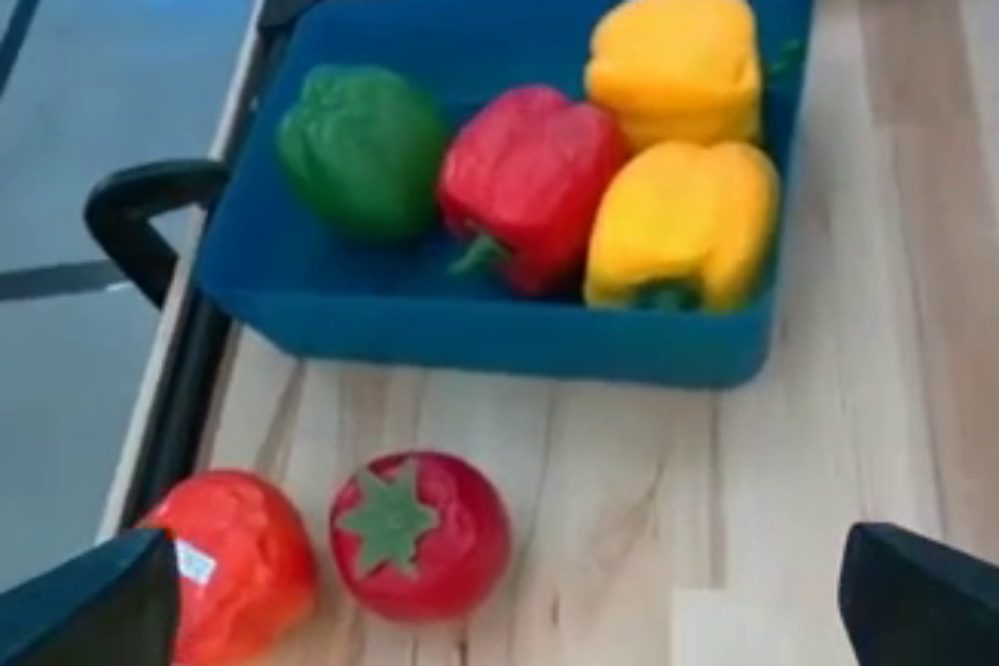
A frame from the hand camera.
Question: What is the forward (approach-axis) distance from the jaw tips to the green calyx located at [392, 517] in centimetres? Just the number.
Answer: 22.8

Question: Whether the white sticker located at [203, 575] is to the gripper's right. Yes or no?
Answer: no

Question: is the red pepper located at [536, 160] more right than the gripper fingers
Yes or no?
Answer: yes

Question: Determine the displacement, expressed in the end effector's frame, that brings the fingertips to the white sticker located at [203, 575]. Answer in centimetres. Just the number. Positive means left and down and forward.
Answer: (+9.3, +13.5, +23.6)

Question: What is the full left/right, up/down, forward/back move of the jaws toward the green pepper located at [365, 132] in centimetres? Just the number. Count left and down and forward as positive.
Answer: (+3.6, -1.8, +36.5)

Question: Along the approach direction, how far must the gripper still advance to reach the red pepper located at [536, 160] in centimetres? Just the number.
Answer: 32.5

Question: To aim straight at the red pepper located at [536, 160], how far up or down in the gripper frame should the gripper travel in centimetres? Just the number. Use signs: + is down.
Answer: -1.0

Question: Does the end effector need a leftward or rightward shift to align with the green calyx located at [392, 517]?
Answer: left

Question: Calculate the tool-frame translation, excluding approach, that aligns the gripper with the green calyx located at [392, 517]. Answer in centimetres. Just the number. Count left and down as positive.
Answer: (+2.1, +10.6)

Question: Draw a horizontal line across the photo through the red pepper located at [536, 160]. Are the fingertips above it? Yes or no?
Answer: no

